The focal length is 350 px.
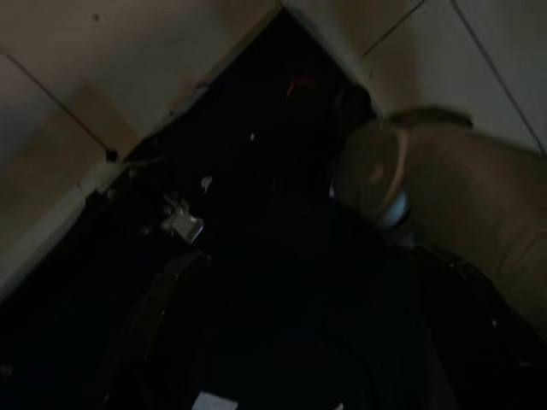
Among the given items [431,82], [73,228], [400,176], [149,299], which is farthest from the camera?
[431,82]

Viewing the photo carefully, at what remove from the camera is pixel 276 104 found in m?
0.496

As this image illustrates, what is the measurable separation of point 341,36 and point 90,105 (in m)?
0.373

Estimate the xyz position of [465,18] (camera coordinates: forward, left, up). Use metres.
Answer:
(0.609, -0.332, 0.327)

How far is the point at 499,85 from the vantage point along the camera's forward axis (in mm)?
658

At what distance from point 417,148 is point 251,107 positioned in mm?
292

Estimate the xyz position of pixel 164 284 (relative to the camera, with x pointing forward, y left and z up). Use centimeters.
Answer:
(8.2, 2.6, -1.9)

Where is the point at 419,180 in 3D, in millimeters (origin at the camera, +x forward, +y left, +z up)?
(228, -94, 15)

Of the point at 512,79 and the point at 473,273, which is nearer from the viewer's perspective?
the point at 473,273

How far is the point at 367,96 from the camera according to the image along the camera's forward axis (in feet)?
1.698

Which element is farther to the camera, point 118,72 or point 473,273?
point 118,72

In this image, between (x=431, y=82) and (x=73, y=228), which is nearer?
(x=73, y=228)

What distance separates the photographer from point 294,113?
1.661ft

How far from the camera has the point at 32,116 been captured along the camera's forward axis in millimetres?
413

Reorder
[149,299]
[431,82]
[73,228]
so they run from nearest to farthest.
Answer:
[149,299], [73,228], [431,82]

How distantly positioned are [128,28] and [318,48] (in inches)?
10.04

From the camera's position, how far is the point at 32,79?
411 mm

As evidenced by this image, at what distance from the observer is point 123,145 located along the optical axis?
17.19 inches

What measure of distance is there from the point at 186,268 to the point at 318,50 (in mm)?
487

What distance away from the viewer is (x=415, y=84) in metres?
0.604

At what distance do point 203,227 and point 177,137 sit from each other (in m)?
0.125

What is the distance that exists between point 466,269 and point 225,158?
41.3 cm

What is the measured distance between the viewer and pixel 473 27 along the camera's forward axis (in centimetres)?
61.8
